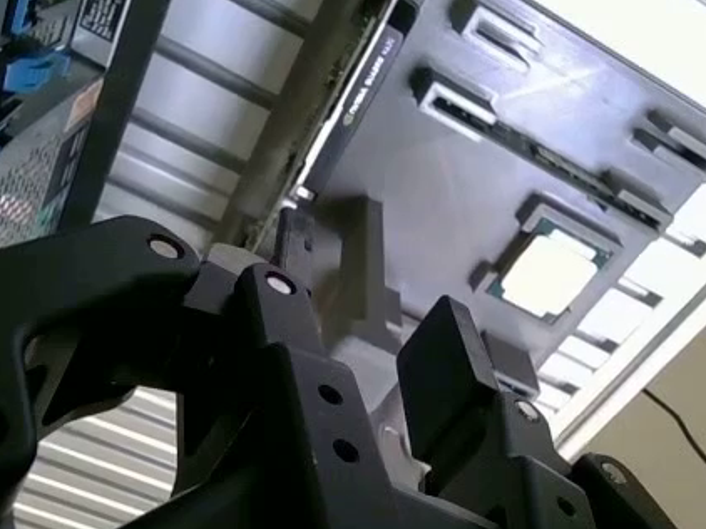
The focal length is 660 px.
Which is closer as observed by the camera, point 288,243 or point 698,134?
point 288,243

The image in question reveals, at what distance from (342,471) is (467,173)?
29.4cm

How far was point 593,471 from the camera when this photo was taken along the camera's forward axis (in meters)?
0.110

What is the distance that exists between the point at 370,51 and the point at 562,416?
29.6 cm

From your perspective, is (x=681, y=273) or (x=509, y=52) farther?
(x=681, y=273)

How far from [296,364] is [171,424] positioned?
0.397 m

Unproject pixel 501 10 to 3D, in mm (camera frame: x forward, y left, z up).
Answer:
(313, -68, 117)

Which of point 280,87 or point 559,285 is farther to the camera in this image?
point 559,285

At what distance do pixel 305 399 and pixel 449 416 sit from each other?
54mm

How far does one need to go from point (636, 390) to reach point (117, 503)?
386mm

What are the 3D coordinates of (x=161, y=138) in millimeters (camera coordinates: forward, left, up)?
(350, 101, 66)

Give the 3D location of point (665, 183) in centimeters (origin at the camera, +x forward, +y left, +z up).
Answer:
(35.2, -16.4, 4.2)

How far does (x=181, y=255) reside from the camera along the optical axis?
0.111 meters

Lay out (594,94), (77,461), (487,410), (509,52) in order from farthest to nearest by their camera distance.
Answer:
(77,461) → (594,94) → (509,52) → (487,410)

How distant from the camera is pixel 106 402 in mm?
102

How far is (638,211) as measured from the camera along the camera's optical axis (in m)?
0.341

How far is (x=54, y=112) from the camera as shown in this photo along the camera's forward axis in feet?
0.860

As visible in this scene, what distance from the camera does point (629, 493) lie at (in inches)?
4.20

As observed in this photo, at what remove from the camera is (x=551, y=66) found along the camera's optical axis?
1.067 feet

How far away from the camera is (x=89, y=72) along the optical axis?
303mm

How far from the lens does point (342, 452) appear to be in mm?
79

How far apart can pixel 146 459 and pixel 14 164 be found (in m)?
0.293

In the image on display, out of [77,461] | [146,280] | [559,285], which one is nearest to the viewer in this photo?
[146,280]
